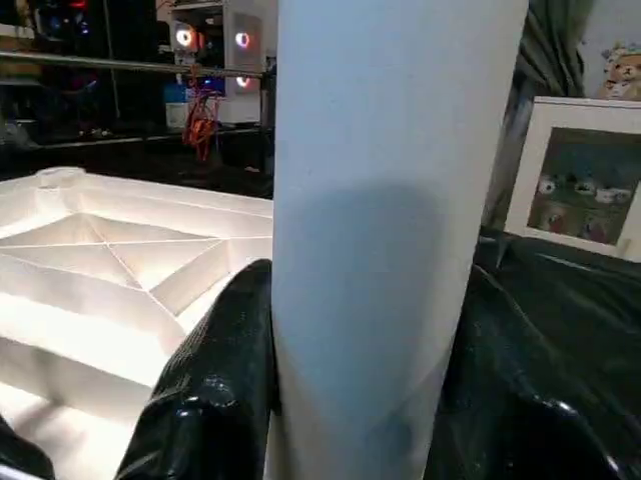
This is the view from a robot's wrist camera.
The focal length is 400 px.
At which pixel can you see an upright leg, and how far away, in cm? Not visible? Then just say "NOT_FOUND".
385,201, 6.1 centimeters

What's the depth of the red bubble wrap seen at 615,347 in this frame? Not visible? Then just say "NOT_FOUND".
NOT_FOUND

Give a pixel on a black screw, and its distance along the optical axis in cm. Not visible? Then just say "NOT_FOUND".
NOT_FOUND

